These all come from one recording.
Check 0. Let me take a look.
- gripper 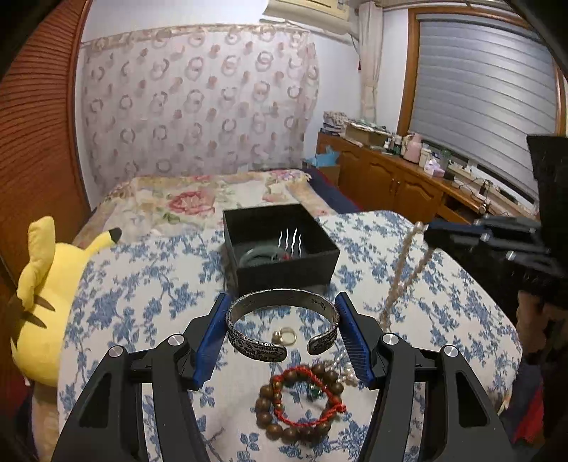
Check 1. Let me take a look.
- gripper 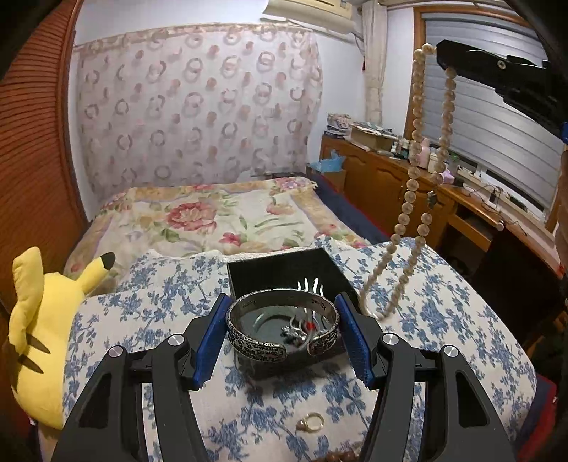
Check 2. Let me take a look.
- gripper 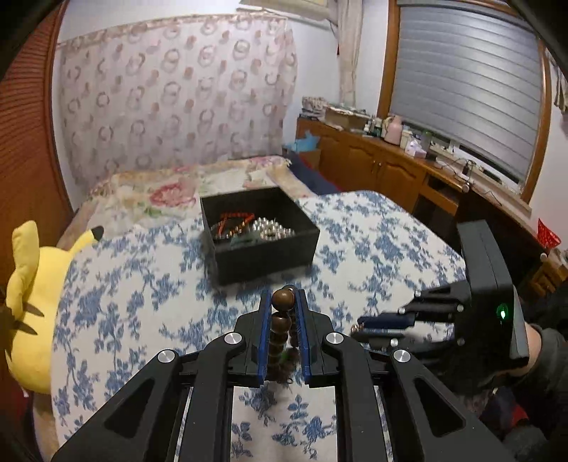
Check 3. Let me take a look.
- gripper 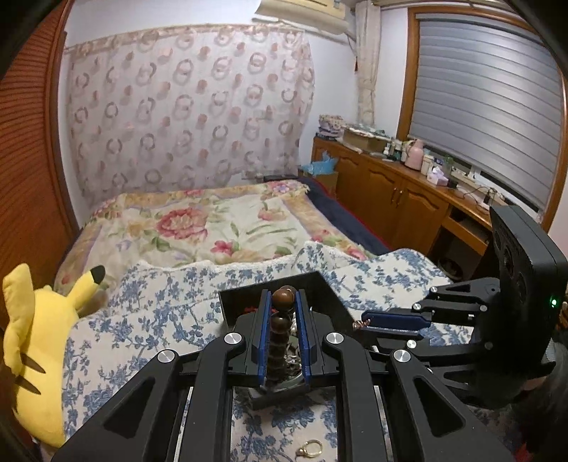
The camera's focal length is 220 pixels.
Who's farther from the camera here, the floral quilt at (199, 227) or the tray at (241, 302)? the floral quilt
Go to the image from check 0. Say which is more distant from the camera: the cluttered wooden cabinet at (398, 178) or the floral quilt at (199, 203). the cluttered wooden cabinet
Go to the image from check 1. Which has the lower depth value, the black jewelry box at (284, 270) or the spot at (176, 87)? the black jewelry box at (284, 270)
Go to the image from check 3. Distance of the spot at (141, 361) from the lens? 191 mm
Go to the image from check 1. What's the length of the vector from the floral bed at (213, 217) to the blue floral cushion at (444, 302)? 954 mm
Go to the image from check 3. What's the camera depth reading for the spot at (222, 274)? 685 mm
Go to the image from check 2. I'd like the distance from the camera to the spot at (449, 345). 123 mm
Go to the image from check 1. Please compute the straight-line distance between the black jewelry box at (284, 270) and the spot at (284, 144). 1958 mm
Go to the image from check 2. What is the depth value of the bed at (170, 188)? 1051 mm
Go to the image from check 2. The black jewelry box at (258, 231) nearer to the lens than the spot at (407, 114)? yes
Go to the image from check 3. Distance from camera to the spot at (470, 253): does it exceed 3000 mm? no
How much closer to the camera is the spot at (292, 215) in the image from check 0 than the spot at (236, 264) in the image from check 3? 377 mm
